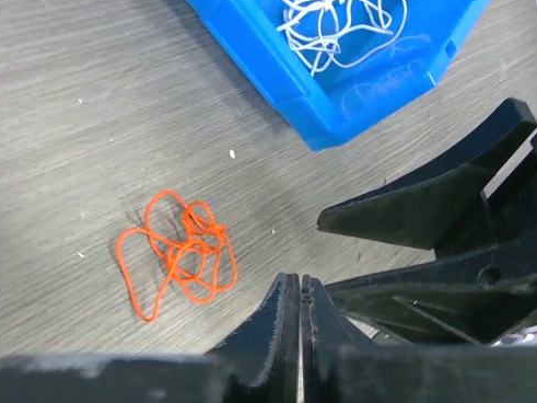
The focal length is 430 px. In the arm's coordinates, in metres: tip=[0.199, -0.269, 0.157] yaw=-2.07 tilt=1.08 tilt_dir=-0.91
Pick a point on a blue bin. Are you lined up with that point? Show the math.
Blue bin: at (330, 107)
Where the gripper would land, going straight down: (161, 272)
Error right in the picture ≈ 0.085 m
Error up in the picture ≈ 0.103 m
Picture right, in the arm's axes = (cos(yaw), sin(yaw)) = (cos(-2.07), sin(-2.07)) = (-0.479, -0.878)
Picture up, in the arm's axes = (-sin(yaw), cos(yaw)) = (0.878, -0.479)
Move = error right × picture right + error up × picture up = 0.085 × (-0.479, -0.878) + 0.103 × (0.878, -0.479) = (0.050, -0.124) m
New position = tip + move = (0.199, -0.269) + (0.050, -0.124) = (0.249, -0.393) m
Length of the move = √(0.050² + (-0.124)²) = 0.134 m
Lined up (within 0.02 m)? 0.134 ≥ 0.02, so no
